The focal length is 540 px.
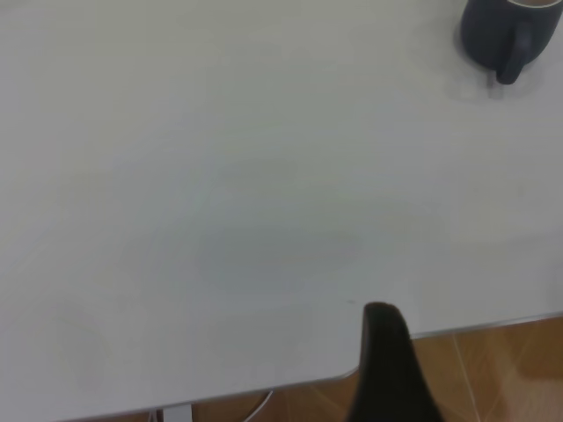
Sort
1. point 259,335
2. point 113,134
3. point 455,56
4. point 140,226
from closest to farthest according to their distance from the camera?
point 259,335
point 140,226
point 113,134
point 455,56

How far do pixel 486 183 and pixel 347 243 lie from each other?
0.147 metres

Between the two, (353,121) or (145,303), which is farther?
(353,121)

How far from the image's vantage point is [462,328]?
1.477 ft

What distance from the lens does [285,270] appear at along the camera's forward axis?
0.474 m

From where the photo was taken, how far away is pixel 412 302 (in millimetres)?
460

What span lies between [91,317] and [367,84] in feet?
1.151

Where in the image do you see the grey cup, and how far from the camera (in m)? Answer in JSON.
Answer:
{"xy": [510, 36], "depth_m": 0.517}

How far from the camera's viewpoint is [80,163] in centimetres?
52.4

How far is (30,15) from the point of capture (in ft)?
2.000

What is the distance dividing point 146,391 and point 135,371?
1.9 cm

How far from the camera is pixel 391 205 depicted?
501mm

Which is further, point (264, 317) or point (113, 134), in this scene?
point (113, 134)

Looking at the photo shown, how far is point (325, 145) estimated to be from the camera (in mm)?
532

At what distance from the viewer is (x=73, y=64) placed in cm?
57.8

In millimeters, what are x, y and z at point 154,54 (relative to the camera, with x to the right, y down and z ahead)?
(-143, -176, 585)

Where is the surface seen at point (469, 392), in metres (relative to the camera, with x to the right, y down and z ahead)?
(0.402, 0.389, 1.205)

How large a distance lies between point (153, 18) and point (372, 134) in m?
0.282
